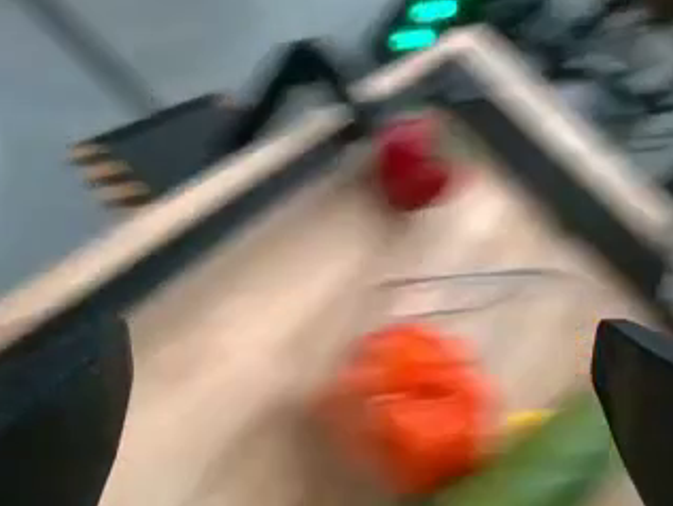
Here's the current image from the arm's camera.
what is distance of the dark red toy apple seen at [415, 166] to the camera 485 millimeters
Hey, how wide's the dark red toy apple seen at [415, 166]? 47 millimeters
